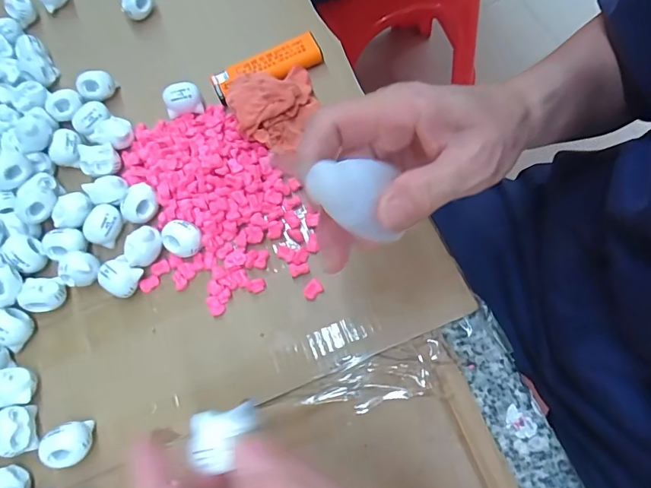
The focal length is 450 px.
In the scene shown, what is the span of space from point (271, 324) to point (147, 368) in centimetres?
7.7

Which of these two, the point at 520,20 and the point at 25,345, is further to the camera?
the point at 520,20

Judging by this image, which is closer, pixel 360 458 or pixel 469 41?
pixel 360 458

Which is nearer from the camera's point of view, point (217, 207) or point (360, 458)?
point (360, 458)

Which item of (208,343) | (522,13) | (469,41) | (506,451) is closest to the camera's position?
(506,451)

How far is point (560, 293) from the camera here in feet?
1.19

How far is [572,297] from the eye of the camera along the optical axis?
35.3 centimetres

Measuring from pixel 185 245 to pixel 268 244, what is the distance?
0.167 feet

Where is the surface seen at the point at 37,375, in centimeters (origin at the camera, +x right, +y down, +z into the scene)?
(-17.0, 7.7, 26.5)

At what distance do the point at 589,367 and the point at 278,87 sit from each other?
0.31m

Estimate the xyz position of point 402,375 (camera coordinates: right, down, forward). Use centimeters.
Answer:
(4.3, 7.4, 25.0)

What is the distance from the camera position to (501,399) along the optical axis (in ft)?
0.81

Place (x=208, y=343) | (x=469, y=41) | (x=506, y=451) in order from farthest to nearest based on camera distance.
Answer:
(x=469, y=41) > (x=208, y=343) > (x=506, y=451)

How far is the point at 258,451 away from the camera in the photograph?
0.16 m

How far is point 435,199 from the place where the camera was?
19.3 centimetres

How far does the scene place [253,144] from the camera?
0.990 ft

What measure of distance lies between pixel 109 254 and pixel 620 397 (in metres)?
0.38

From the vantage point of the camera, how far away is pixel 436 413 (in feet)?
0.79

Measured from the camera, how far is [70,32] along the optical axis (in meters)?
0.38

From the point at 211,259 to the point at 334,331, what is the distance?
0.09 meters

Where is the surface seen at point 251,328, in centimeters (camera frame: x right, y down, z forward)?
(-4.4, 5.0, 26.7)

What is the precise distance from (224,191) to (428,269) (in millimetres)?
136

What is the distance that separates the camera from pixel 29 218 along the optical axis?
28.5 centimetres
